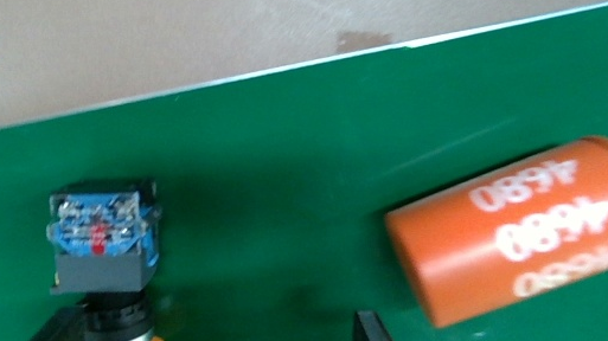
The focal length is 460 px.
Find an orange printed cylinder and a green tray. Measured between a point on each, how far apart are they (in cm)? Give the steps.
Orange printed cylinder: at (538, 224), depth ≈ 15.7 cm
Green tray: at (280, 167), depth ≈ 18.7 cm
Offset in the image plane ≈ 9.0 cm
Depth offset = 18.7 − 15.7 = 3.0 cm
Total distance = √(offset in the image plane² + depth offset²) = √(9.0² + 3.0²) = 9.5 cm
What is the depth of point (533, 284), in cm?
16.0
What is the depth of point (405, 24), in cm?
24.2
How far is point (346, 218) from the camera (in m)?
0.189
